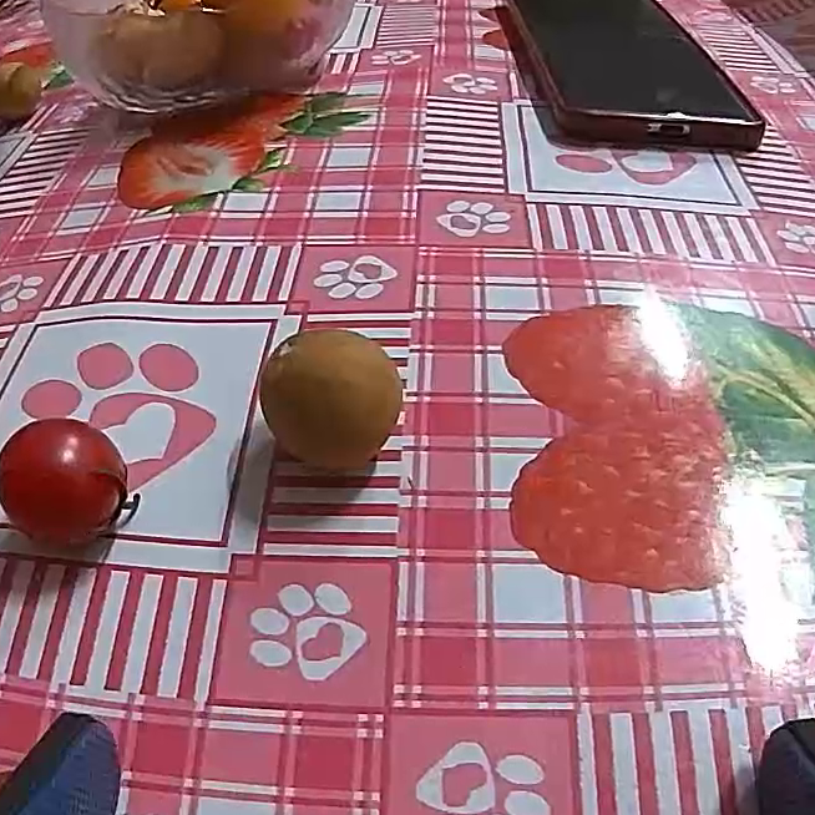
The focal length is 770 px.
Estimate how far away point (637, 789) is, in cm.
10.9
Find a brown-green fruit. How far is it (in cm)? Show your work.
Position in the image: (328, 396)
Edges: (330, 329), (330, 475)
Size in pixels = 475 - 329 = 146 px
Actual size ~ 2.6 cm
Depth = focal length * actual size / size in pixels = 770 * 2.6 / 146 = 13.7 cm
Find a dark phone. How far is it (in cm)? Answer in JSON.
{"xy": [626, 62], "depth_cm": 24.7}
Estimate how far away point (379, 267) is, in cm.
18.3
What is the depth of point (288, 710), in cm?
11.7
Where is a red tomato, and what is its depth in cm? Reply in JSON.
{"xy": [59, 481], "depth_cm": 12.0}
